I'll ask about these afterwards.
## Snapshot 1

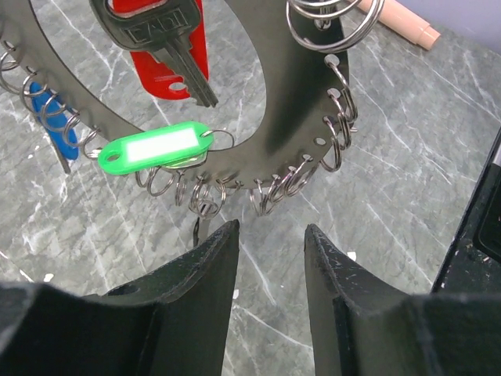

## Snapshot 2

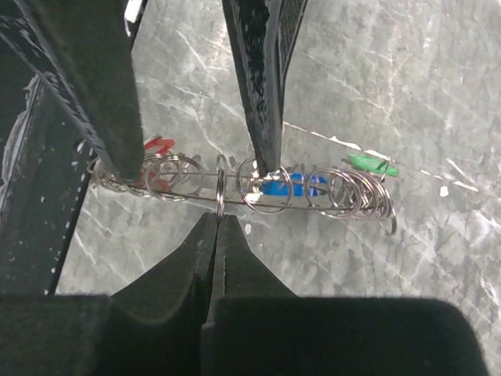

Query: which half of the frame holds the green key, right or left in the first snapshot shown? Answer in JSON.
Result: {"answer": "left"}
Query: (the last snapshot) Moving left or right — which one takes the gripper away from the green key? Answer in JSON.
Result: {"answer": "left"}
